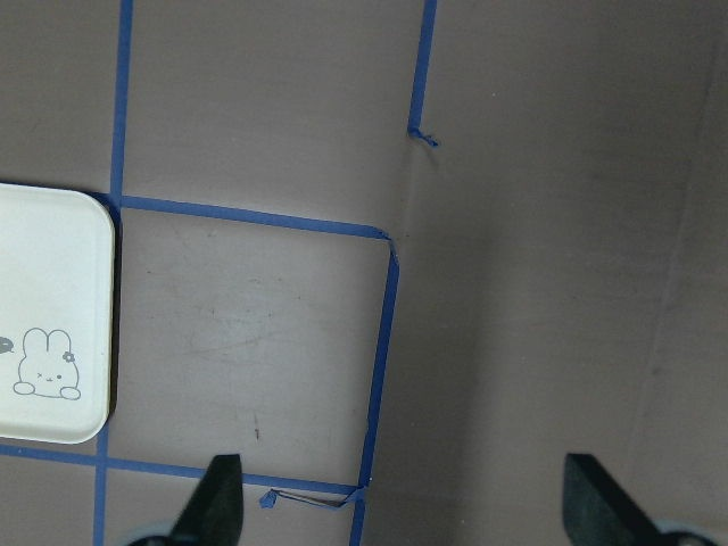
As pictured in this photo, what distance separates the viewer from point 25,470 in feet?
1.579

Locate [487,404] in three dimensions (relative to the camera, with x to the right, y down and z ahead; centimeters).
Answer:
(10.8, 11.6, 47.4)

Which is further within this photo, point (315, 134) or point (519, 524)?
point (519, 524)

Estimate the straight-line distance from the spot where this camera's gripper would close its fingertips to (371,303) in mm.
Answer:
300

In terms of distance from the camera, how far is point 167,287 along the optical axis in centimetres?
45.5

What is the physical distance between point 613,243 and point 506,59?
179 millimetres

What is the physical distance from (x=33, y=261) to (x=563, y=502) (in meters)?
0.460

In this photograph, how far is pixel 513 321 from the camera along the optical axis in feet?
1.515

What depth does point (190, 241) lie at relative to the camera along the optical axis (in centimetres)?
44.8

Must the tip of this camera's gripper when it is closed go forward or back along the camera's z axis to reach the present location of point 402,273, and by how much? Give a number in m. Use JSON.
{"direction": "forward", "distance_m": 0.294}

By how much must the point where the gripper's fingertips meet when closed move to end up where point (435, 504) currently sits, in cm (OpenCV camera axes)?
(5.1, 15.6, 33.0)

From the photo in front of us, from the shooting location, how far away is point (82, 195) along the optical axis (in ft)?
1.427

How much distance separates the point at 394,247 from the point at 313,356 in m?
0.120

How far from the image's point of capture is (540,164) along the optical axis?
1.442ft

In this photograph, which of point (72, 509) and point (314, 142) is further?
point (72, 509)

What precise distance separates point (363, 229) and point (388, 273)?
4.4 cm

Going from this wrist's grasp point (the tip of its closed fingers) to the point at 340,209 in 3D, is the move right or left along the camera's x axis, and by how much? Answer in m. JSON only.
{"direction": "left", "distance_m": 0.034}

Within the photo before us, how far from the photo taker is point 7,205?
0.440 m

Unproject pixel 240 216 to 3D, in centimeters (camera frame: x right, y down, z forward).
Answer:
(-10.6, -4.9, 44.5)

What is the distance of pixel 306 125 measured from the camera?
43.3 cm

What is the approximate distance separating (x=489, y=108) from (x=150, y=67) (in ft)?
0.908

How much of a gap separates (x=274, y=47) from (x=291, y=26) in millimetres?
21

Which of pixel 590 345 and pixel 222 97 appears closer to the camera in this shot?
pixel 222 97

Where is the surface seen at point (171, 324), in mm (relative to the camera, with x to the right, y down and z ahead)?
(-170, 43, 460)

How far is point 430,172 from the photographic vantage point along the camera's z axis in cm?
44.0
